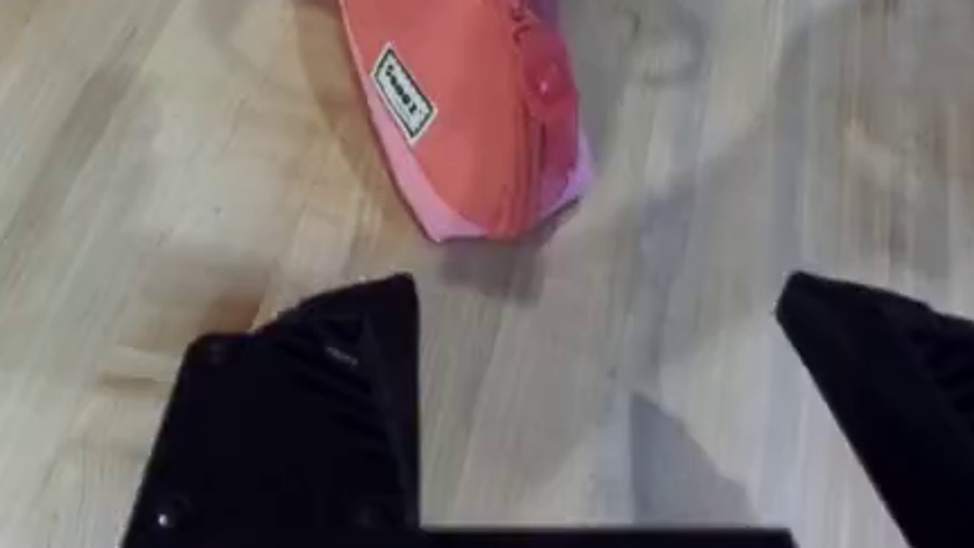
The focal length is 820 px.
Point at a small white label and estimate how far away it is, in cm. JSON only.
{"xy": [409, 104], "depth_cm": 32.0}
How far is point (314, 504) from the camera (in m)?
0.132
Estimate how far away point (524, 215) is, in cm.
30.6
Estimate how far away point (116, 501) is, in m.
0.282
